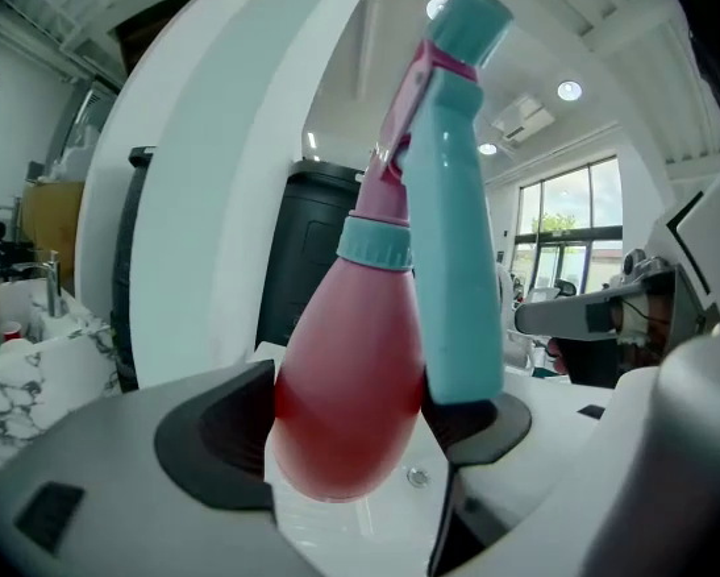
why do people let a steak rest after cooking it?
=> resting lets the juices settle back into the meat so it stays moist when you cut it.
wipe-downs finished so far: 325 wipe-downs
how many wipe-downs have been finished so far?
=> 325 wipe-downs have been finished so far.
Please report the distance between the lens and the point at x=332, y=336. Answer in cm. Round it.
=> 8 centimetres
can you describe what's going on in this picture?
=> a gripper is holding a pinkish-red bottle with a teal handle above a white basin. behind it there are dark bins, a white and pale green striped surface, and a marble-patterned counter off to the left. on the right there's another robot arm and big windows letting in daylight.
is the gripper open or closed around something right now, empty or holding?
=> holding
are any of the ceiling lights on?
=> yes
